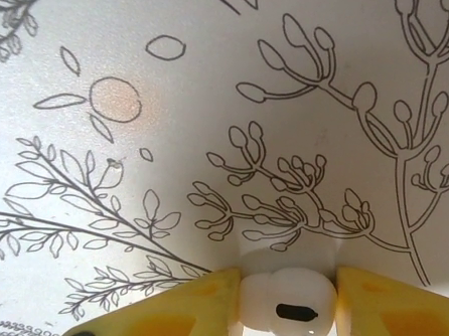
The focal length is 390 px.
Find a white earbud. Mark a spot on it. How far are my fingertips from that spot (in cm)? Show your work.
Where the fingertips would meet: pixel (288, 286), depth ≈ 9.3 cm
White earbud: pixel (291, 302), depth ≈ 8.4 cm
Forward = object depth − fingertip depth = 8.4 − 9.3 = -0.9 cm
Right of the fingertips ≈ 0.0 cm
Down from the fingertips ≈ 0.0 cm
Straight-line distance = √(forward² + right² + down²) = √((-0.9)² + 0.0² + 0.0²) = 0.9 cm
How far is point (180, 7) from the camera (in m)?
0.061
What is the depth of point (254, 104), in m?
0.069
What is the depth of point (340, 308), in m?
0.084
